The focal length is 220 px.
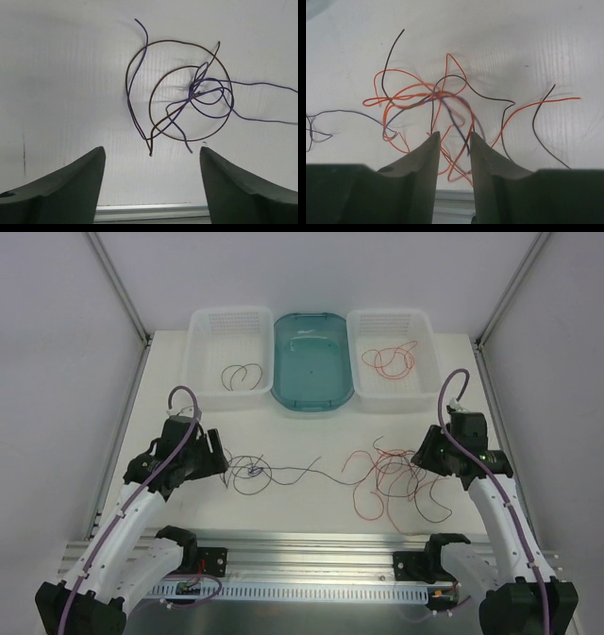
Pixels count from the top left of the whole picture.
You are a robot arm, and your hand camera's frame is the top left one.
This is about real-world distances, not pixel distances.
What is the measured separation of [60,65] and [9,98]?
0.202ft

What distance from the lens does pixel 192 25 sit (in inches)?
9.98

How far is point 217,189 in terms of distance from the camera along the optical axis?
0.345 feet

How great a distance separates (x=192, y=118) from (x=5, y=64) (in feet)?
0.69

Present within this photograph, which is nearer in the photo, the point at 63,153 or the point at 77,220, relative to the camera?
the point at 77,220

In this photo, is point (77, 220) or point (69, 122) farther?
point (69, 122)

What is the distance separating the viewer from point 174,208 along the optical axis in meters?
0.30

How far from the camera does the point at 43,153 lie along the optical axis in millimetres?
247

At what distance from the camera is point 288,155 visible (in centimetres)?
32.6

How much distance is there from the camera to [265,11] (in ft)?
0.88

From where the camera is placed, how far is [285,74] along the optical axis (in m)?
0.29

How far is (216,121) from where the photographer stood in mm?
286

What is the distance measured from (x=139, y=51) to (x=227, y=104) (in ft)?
0.42

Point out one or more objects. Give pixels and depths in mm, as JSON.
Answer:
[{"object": "smaller brown-and-purple knot", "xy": [192, 90], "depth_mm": 270}]

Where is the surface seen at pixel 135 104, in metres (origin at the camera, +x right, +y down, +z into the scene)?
(-0.017, -0.009, 0.257)

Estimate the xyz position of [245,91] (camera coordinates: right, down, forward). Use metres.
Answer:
(0.122, -0.026, 0.286)

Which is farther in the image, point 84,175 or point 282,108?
point 282,108

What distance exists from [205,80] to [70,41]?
156mm
